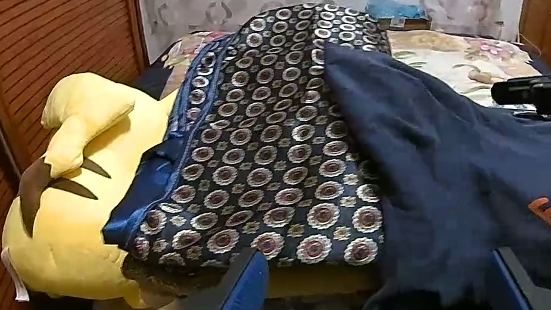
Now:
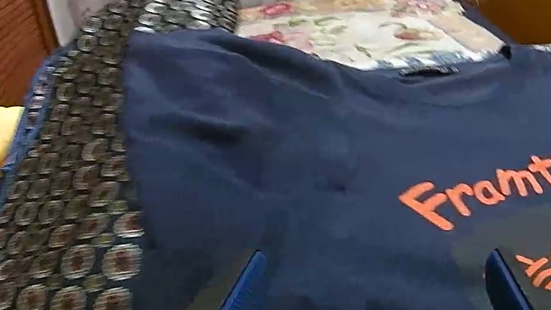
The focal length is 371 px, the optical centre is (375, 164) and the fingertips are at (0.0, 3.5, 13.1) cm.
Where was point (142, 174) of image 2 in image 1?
[372, 158]
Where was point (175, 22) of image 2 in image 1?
[345, 40]
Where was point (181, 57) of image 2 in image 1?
[381, 73]
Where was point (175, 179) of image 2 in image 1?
[396, 166]
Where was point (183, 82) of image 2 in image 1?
[388, 94]
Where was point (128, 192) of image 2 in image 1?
[355, 169]
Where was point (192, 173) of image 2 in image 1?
[405, 164]
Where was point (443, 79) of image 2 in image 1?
[546, 123]
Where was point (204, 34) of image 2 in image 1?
[384, 57]
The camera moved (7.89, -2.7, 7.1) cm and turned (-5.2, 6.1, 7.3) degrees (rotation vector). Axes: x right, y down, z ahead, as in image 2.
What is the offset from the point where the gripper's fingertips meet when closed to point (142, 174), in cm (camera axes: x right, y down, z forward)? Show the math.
In image 1: (372, 158)
Lens distortion: too large to triangulate
Depth by eye ≈ 14.1 cm
Right of the camera ≈ -10.3 cm
Down from the camera ≈ 0.4 cm
Offset = (right, down, depth) - fingertips = (-10.3, 0.4, 14.1) - (0.0, 3.5, 13.1) = (-10.3, -3.1, 1.0) cm
Between the fingers? no
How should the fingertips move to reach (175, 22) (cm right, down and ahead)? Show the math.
In image 1: (345, 40)
Lens distortion: too large to triangulate
Depth by eye ≈ 24.5 cm
Right of the camera ≈ -15.8 cm
Down from the camera ≈ -11.2 cm
Offset = (right, down, depth) - fingertips = (-15.8, -11.2, 24.5) - (0.0, 3.5, 13.1) = (-15.8, -14.7, 11.4) cm
Between the fingers? no
